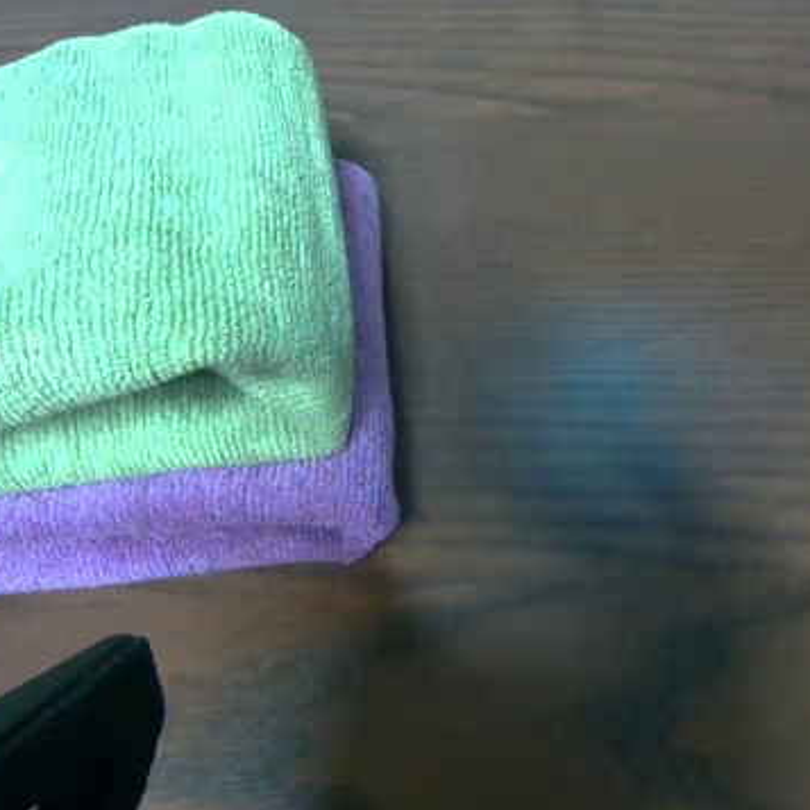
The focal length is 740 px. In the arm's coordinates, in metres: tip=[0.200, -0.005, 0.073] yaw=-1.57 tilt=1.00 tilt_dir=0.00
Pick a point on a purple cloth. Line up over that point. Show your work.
Purple cloth: pixel (196, 520)
Spot straight below the gripper: (476, 745)
Error right in the picture ~ -0.065 m
Error up in the picture ~ 0.044 m
Picture right, in the arm's axes = (cos(yaw), sin(yaw)) = (cos(-1.57), sin(-1.57)) = (0.001, -1.000)
Picture up, in the arm's axes = (-sin(yaw), cos(yaw)) = (1.000, 0.001)
Move = error right * picture right + error up * picture up = -0.065 * (0.001, -1.000) + 0.044 * (1.000, 0.001) = (0.044, 0.065) m
New position = tip + move = (0.200, -0.005) + (0.044, 0.065) = (0.244, 0.060) m
Length of the move = sqrt(0.044**2 + 0.065**2) = 0.078 m
Already lined up (within 0.02 m)? 0.078 >= 0.02, so no
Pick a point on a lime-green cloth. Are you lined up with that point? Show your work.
Lime-green cloth: pixel (51, 277)
Spot straight below the gripper: (476, 745)
Error right in the picture ~ -0.078 m
Error up in the picture ~ 0.069 m
Picture right, in the arm's axes = (cos(yaw), sin(yaw)) = (cos(-1.57), sin(-1.57)) = (0.001, -1.000)
Picture up, in the arm's axes = (-sin(yaw), cos(yaw)) = (1.000, 0.001)
Move = error right * picture right + error up * picture up = -0.078 * (0.001, -1.000) + 0.069 * (1.000, 0.001) = (0.069, 0.078) m
New position = tip + move = (0.200, -0.005) + (0.069, 0.078) = (0.269, 0.073) m
Length of the move = sqrt(0.069**2 + 0.078**2) = 0.104 m
Lined up (within 0.02 m)? 0.104 >= 0.02, so no
